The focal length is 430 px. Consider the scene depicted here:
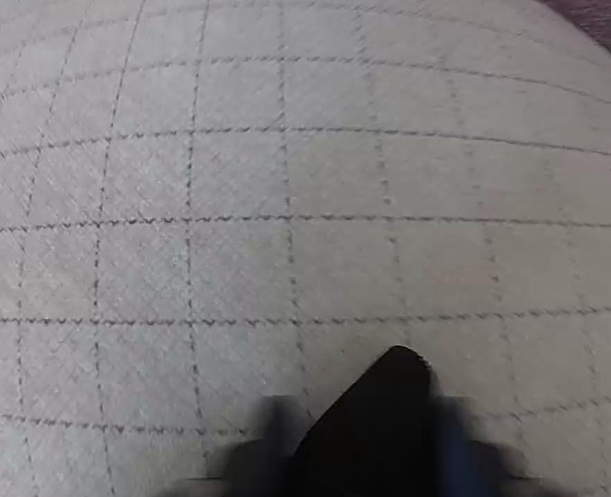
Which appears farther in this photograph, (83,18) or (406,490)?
(83,18)

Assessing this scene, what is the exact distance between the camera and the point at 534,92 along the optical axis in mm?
172

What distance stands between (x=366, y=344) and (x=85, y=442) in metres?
0.102

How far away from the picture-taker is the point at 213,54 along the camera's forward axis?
0.564 ft

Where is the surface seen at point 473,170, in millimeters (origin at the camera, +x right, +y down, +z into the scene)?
(64, -31, 155)

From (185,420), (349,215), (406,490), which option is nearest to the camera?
(406,490)

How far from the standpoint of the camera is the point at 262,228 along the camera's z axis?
0.475 ft

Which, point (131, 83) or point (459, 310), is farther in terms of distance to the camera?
point (131, 83)

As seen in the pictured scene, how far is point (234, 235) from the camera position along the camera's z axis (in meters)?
0.144

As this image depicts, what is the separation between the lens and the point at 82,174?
151mm

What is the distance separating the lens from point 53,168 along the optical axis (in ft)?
0.500

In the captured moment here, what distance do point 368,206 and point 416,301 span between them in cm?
3.7

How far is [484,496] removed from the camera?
67mm

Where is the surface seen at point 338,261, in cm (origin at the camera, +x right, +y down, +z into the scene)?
(1.1, 0.4, 14.2)

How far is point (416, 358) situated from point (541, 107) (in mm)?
133

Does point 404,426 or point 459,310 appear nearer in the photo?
point 404,426

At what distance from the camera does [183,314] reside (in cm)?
13.4

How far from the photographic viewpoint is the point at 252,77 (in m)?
0.168

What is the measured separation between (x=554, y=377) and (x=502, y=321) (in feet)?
0.096

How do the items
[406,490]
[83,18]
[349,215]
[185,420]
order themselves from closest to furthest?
[406,490]
[185,420]
[349,215]
[83,18]

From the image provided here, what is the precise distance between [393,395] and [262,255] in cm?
6.2

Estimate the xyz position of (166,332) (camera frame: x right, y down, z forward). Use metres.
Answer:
(-0.046, 0.026, 0.132)

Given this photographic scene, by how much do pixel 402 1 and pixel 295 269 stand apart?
0.151 metres
